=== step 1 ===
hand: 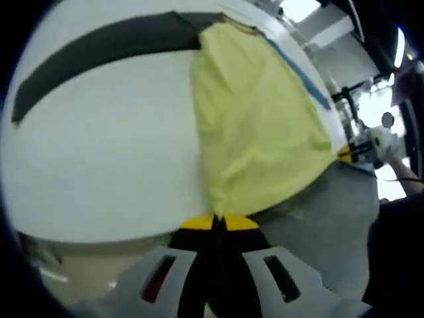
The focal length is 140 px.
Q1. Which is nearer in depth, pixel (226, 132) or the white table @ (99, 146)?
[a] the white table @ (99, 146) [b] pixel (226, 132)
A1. [a]

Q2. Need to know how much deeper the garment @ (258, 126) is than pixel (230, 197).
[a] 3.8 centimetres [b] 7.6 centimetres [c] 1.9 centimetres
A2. [a]

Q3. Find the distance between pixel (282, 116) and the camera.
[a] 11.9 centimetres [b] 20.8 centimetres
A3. [b]

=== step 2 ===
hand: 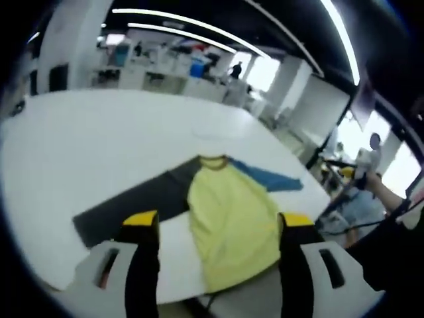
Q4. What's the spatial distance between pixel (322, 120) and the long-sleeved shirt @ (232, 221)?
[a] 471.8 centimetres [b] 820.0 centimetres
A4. [a]

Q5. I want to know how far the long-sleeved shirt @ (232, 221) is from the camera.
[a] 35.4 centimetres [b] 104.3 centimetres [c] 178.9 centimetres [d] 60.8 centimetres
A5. [a]

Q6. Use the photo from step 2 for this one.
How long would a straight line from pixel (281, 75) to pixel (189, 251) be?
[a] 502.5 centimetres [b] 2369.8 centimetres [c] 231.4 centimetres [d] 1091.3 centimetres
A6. [a]

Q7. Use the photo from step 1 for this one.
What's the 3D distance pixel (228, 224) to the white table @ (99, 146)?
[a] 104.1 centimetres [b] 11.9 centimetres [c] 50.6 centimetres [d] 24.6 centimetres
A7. [b]

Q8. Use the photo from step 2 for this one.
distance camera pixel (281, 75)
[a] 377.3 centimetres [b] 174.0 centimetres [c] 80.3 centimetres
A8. [a]

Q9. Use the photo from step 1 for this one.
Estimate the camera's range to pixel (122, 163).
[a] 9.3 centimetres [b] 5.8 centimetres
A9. [a]

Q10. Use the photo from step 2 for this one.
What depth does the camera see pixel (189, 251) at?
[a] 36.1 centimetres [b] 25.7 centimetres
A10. [b]

